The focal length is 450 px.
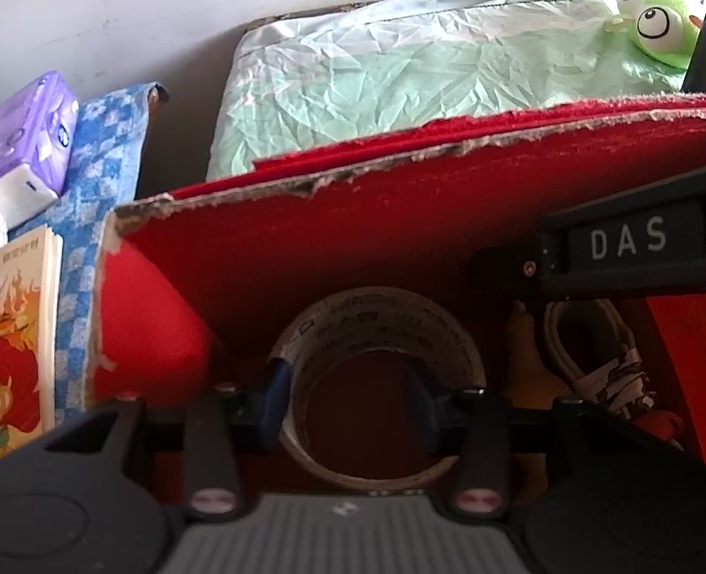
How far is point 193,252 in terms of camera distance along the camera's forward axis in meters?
0.148

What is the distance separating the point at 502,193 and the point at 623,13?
386mm

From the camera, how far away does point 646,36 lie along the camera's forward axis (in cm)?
30.3

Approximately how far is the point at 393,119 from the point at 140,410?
0.288m

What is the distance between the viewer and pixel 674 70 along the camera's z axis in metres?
0.317

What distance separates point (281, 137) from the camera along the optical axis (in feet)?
1.060

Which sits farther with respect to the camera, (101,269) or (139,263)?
(139,263)

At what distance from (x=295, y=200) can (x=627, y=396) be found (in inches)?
5.96

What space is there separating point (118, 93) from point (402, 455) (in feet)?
1.481

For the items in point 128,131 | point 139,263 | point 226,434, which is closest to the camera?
point 226,434

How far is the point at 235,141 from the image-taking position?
1.076 feet

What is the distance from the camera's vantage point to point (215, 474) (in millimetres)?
68

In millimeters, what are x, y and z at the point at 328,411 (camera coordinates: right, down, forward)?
(-12, 61, 215)

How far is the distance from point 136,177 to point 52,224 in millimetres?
87

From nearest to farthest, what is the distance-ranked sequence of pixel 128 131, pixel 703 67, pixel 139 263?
pixel 139 263 → pixel 703 67 → pixel 128 131

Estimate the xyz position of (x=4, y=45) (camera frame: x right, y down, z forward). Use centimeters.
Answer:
(-45.5, -30.3, 38.9)

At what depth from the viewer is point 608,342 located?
182 mm

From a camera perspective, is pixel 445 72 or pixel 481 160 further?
pixel 445 72

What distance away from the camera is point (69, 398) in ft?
0.816

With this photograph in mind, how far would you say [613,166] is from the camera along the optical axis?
5.74 inches

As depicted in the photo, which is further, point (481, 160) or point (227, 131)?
point (227, 131)

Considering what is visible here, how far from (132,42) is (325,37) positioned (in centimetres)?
25.7

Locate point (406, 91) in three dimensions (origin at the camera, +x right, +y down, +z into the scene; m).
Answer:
(0.043, -0.156, 0.335)
